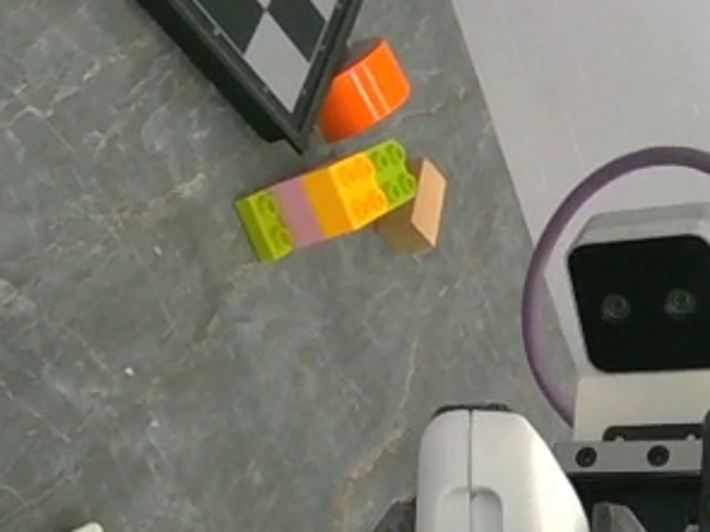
1. What's the depth of the surface at [121, 316] in this frame? Round it.
about 44 cm
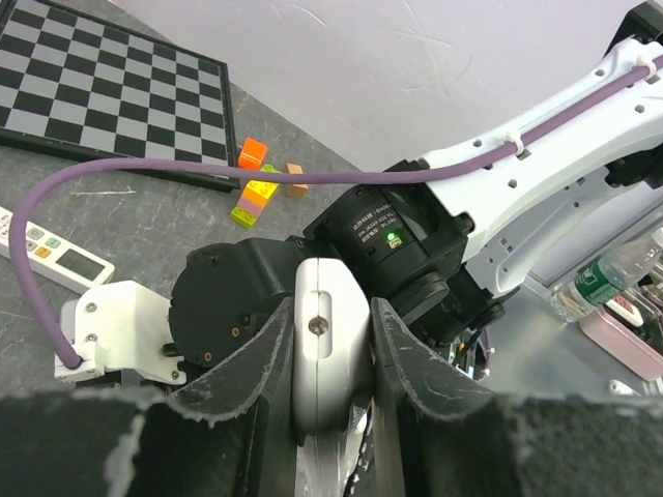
2. What's the depth of the surface at [215, 422] in this frame? Round it.
about 4 cm
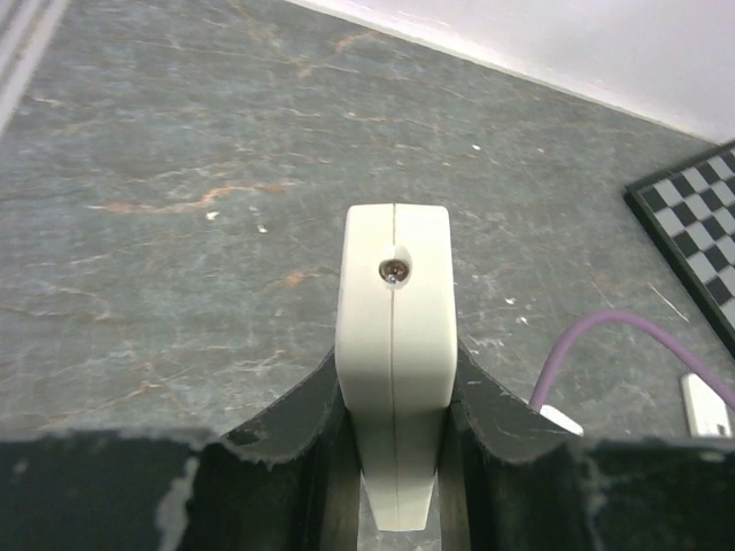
3. What's the depth of the surface at [164, 160] in this frame? Round it.
about 49 cm
